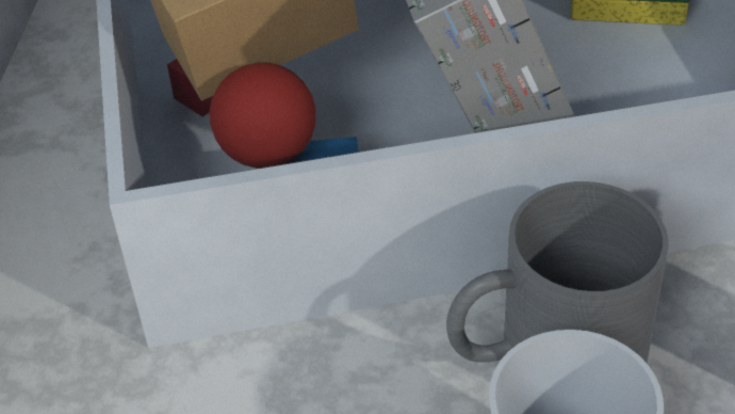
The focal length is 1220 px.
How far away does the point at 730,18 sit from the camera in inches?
36.72

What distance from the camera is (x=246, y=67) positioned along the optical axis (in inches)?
29.06

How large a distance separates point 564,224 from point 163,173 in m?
0.293

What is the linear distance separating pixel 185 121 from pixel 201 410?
0.252 metres

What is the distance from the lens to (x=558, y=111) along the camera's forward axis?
2.298 ft

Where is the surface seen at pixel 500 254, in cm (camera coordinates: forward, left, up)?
(73.7, -8.0, -2.9)

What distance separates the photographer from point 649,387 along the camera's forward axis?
583 millimetres

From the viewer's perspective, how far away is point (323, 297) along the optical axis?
73.3 cm

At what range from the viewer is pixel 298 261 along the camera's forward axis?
70.7 centimetres

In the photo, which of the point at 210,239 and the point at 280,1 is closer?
the point at 210,239

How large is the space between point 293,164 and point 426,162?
7.3 centimetres

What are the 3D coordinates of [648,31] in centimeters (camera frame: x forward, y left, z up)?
(92.6, -21.5, 13.4)

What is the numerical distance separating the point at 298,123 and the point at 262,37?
6.1 cm

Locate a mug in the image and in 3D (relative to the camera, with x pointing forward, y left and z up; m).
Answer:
[578, 256], at (0.708, -0.123, -0.029)

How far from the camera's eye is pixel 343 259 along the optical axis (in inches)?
28.09

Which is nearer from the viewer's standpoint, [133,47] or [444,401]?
[444,401]

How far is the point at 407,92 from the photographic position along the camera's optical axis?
2.910 feet
